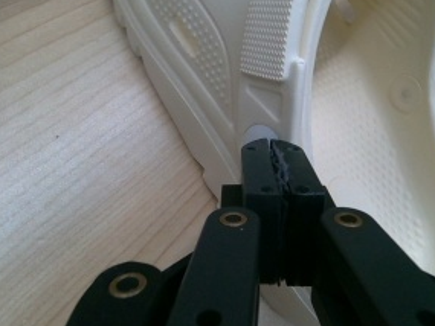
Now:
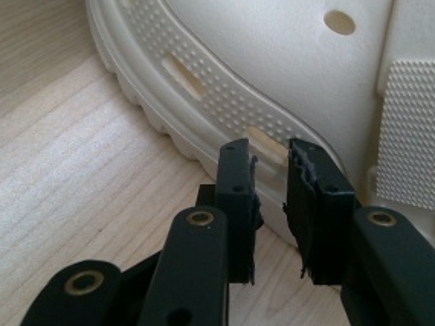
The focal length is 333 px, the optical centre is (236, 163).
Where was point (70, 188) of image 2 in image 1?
[35, 98]
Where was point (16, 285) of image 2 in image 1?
out of view
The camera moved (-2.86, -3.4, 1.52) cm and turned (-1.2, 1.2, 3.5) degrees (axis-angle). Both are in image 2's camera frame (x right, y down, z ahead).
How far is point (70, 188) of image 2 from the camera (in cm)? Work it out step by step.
In image 1: (35, 98)
Lens distortion: small
Without the rotation = (35, 98) rotated by (1.2, -1.2, -3.5) degrees = (21, 103)
Disparity in y = 103 − 188 = -85 px
Pixels from centre = 103 − 163 = -60 px
Depth = (focal length × move down − pixels from centre × move ahead) / disparity = (333 × (-3.4) − (-60) × 1.52) / (-85) = (-1132.2 − (-91.2)) / (-85) = -1041 / (-85) = 12.2 cm
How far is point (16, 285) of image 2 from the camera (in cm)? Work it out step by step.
In image 1: out of view, so can't triangulate
Depth ≈ 10.9 cm
